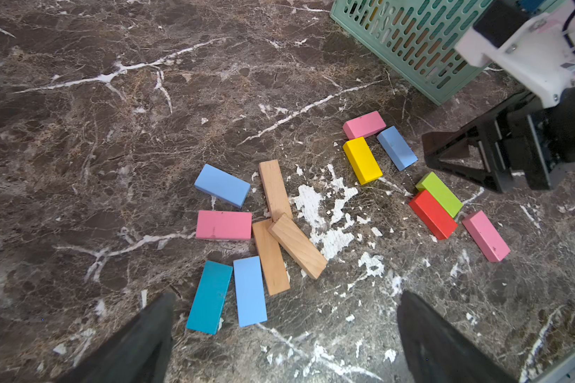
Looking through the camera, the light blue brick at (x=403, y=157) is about 0.34 metres away.
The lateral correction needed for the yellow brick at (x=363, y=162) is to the right.
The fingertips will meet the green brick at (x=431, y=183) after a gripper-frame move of 0.21 metres right, 0.08 metres down and 0.23 metres forward.
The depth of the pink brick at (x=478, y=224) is 0.33 metres.
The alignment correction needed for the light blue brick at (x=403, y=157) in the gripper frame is 0.17 metres right and 0.05 metres down.
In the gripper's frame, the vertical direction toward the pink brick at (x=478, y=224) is down.
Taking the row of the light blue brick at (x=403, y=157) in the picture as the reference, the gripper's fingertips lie below it.
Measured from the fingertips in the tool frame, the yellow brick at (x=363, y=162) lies 0.11 metres right, 0.05 metres down and 0.23 metres forward.
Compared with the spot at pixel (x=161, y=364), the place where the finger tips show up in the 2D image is higher.
